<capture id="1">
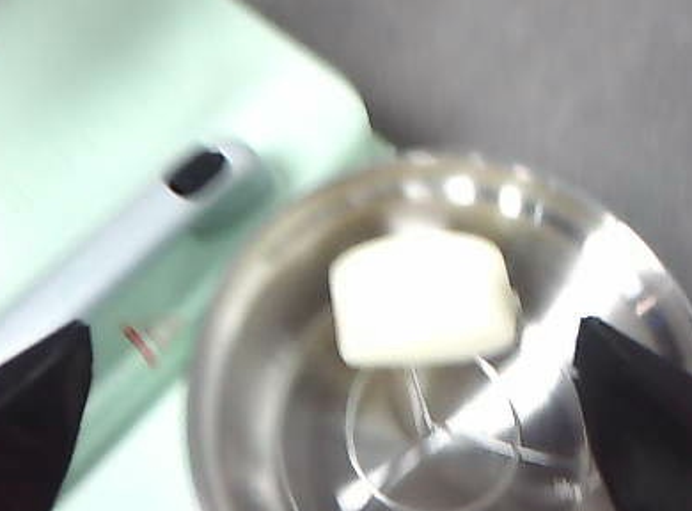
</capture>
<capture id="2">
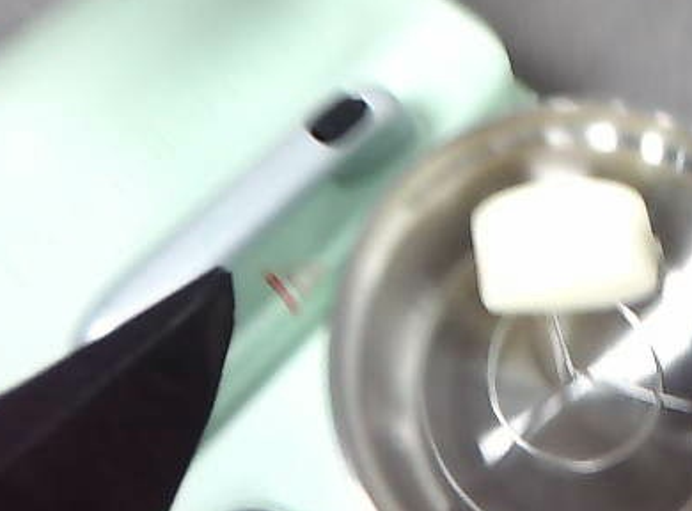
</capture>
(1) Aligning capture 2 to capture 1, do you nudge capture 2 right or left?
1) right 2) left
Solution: 2)
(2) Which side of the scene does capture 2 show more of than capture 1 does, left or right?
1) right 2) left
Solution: 2)
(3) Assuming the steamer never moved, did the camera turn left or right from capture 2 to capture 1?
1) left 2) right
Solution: 2)
